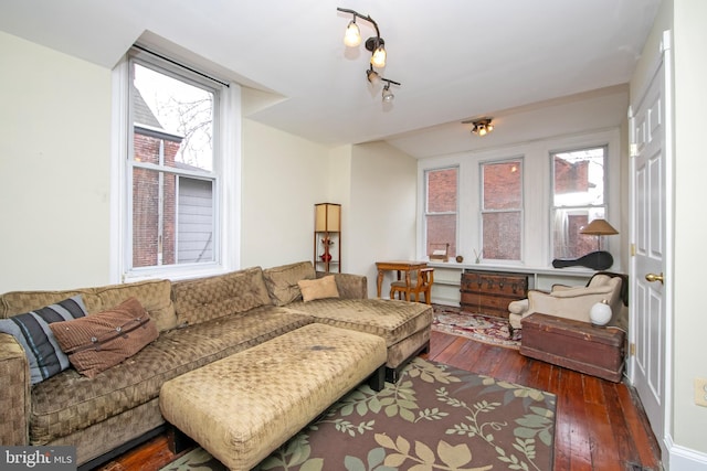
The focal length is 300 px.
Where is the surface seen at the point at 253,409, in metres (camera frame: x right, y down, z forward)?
(-0.43, 0.76, 1.29)

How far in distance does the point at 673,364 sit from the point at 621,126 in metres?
3.62

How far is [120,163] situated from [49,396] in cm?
166

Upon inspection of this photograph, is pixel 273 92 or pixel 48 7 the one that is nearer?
pixel 48 7

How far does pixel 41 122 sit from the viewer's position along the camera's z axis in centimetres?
195

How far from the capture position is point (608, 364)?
235 centimetres

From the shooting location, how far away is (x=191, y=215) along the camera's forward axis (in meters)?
2.90

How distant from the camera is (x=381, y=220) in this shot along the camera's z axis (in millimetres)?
4695

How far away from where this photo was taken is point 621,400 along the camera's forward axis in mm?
2078

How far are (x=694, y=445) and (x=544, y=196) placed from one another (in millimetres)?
3615

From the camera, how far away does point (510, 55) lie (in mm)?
2045

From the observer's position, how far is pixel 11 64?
6.02 feet

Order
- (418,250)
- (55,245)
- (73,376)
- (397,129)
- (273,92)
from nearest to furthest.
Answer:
(73,376) < (55,245) < (273,92) < (397,129) < (418,250)

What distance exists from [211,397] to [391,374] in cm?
139

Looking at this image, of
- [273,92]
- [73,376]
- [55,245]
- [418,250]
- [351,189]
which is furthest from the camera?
[418,250]

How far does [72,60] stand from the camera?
2059 mm

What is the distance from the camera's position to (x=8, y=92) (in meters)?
1.83

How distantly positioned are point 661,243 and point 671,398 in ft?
2.55

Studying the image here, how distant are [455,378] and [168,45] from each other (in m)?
3.29

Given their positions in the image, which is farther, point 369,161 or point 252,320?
point 369,161

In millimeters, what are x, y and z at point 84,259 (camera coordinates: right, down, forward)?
(-1933, 175, 2137)

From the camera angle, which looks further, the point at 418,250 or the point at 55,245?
the point at 418,250

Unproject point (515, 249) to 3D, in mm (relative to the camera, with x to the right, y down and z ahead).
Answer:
(2543, 226, 4672)
